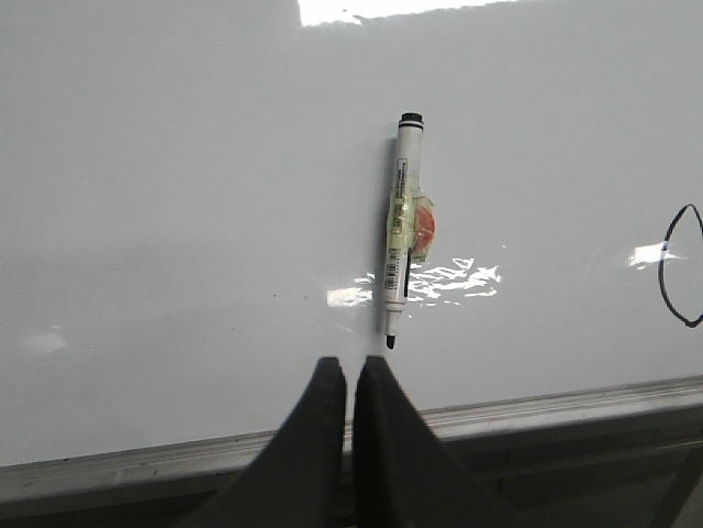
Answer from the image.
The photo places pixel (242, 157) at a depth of 33 centimetres.
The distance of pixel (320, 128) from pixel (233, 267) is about 10 centimetres.
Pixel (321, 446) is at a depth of 8 centimetres.
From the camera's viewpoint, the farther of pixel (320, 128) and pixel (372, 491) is pixel (320, 128).
